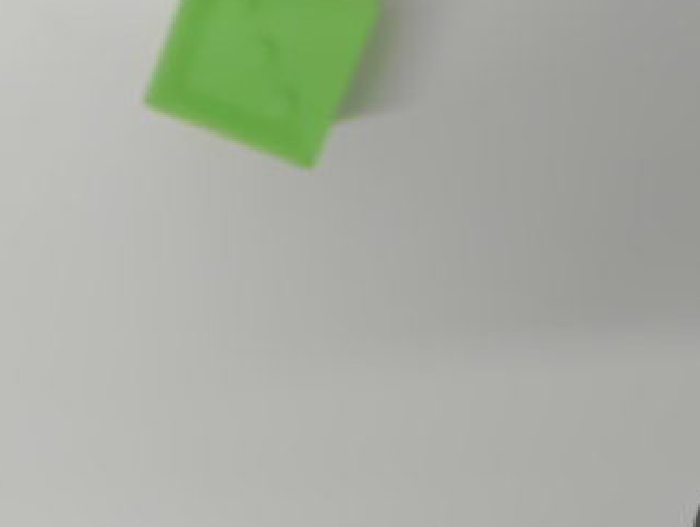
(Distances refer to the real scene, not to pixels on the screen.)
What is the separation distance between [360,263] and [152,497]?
0.12 meters

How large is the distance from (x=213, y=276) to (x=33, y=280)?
6.4cm

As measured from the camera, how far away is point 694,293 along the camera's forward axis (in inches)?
15.75

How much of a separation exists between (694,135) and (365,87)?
0.11 m

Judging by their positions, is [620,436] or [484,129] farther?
[620,436]

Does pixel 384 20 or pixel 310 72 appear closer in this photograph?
pixel 310 72

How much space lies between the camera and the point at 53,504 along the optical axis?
417 millimetres

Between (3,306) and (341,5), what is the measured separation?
0.17 metres

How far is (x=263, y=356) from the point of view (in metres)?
0.40

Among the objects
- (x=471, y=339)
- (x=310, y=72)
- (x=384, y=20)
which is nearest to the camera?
(x=310, y=72)

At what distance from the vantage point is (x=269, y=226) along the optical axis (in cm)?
38.4

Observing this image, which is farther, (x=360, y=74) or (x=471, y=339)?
(x=471, y=339)

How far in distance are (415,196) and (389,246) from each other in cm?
2.0

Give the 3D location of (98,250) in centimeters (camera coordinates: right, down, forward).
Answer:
(-8.9, -0.5, 38.3)

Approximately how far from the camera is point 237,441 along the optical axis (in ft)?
1.35

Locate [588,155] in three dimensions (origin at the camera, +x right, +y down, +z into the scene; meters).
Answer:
(0.081, -0.037, 0.381)

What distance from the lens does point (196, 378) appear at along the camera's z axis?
1.318 ft

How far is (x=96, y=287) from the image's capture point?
388 millimetres

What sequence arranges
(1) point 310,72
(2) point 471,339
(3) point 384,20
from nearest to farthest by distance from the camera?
(1) point 310,72 < (3) point 384,20 < (2) point 471,339

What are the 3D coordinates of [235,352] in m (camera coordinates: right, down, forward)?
(-0.042, 0.032, 0.399)

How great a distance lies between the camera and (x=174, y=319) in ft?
1.29

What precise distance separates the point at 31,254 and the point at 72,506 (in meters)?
0.10

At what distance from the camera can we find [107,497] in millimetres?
417
